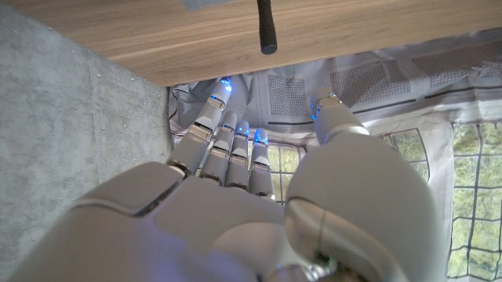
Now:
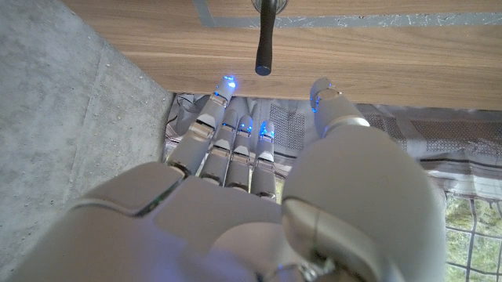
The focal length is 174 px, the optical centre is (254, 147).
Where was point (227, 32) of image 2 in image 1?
[214, 11]
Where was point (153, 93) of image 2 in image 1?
[148, 93]
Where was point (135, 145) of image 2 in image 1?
[146, 148]
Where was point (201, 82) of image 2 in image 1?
[194, 69]
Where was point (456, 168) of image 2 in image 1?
[461, 97]
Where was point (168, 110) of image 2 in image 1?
[166, 105]
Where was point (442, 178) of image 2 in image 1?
[448, 110]
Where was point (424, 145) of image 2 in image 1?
[428, 81]
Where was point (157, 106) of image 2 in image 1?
[155, 105]
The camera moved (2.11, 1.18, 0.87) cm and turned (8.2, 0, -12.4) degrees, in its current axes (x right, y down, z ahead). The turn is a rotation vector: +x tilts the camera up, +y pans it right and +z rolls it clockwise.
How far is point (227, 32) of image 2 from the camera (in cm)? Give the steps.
In image 1: (214, 11)
Lens distortion: small, but non-square pixels can throw off triangulation
Estimated depth ≈ 29.5 cm
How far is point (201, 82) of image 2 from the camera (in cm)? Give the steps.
In image 1: (194, 69)
Lens distortion: small, but non-square pixels can throw off triangulation
Estimated depth ≈ 46.4 cm
